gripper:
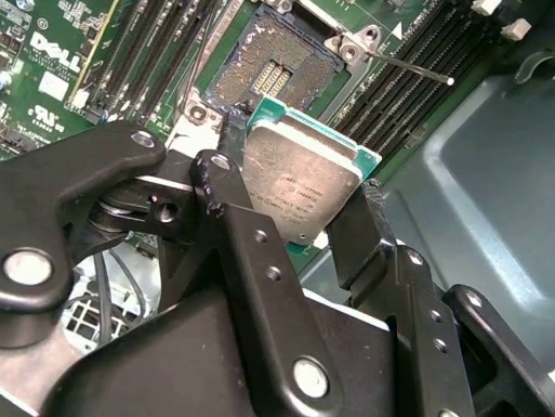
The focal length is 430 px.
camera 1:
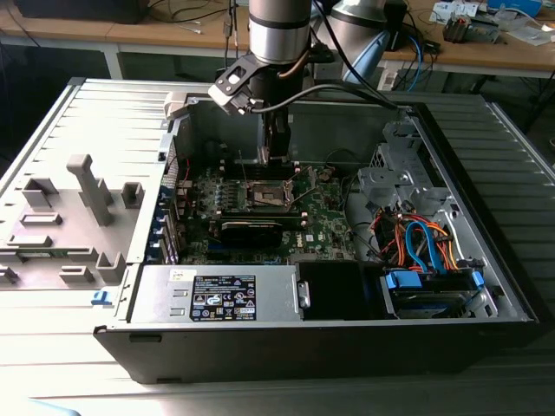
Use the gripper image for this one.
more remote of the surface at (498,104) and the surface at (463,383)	the surface at (498,104)
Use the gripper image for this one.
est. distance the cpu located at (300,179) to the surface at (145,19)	12 cm
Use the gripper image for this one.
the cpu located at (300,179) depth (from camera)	14 cm
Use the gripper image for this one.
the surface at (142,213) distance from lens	10 cm
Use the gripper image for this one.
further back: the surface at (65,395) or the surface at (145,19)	the surface at (145,19)
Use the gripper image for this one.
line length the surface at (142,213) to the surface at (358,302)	7 cm
